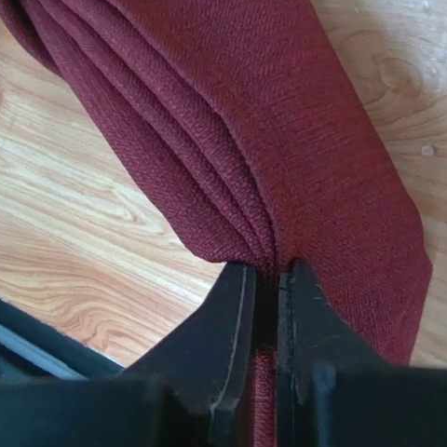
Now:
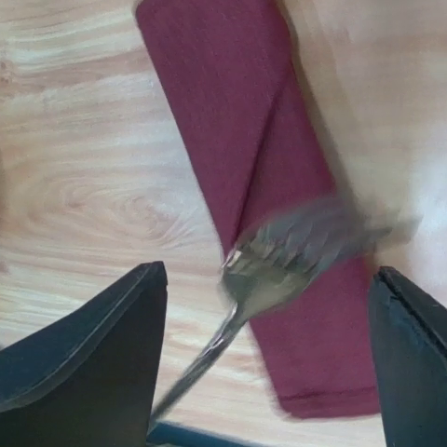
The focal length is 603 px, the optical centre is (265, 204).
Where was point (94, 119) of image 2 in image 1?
out of view
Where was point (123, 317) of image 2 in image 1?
on the gripper
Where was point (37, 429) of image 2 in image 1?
on the gripper
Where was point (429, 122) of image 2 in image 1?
out of view
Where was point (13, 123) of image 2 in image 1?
out of view
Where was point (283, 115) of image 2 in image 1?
out of view
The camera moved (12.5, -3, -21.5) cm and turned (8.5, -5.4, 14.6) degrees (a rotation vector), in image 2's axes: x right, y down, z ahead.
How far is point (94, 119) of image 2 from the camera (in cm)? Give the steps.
Same point in image 1: out of view, so can't triangulate
Depth by eye ≈ 41.1 cm
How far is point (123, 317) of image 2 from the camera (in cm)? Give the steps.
Same point in image 1: it moves with the camera, so can't triangulate
Depth by eye ≈ 11.0 cm
